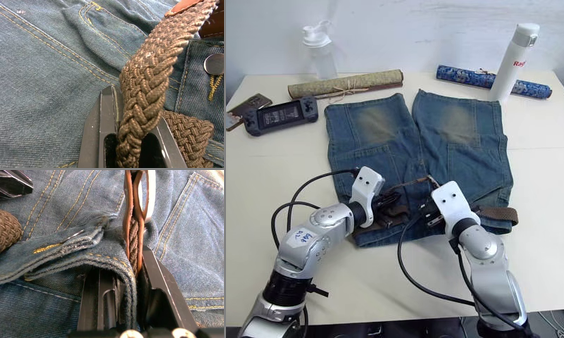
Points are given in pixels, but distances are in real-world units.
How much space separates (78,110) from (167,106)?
0.065 meters

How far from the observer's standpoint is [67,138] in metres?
0.083

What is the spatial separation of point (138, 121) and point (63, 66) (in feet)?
0.264

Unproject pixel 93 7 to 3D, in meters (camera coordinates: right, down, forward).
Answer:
(-0.021, -0.089, 0.161)

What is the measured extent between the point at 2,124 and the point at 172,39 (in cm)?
10.3

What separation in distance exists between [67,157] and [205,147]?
0.251ft

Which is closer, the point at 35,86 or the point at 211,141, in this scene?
the point at 211,141

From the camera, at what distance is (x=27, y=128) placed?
0.081 m

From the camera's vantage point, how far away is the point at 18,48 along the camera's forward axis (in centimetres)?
11.0

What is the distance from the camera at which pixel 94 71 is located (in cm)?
11.5

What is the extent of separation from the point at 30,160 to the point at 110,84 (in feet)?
0.231

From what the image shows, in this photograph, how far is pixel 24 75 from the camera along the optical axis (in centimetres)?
9.9

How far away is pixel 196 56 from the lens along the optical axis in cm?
10.8

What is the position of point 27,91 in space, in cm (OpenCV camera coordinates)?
(-5.8, 0.6, 9.3)

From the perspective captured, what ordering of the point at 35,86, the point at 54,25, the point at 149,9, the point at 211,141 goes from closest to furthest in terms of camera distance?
the point at 211,141, the point at 35,86, the point at 54,25, the point at 149,9

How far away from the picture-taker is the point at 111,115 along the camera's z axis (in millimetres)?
63

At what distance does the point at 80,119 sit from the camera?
91 mm

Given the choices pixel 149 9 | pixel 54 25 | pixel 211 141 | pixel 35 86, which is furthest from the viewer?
pixel 149 9

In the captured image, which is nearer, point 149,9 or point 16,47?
point 16,47

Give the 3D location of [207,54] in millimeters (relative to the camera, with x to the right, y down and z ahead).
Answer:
(75, -22, 106)

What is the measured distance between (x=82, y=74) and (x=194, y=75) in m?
0.088

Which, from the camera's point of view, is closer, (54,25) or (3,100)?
(3,100)

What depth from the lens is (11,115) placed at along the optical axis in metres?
0.082
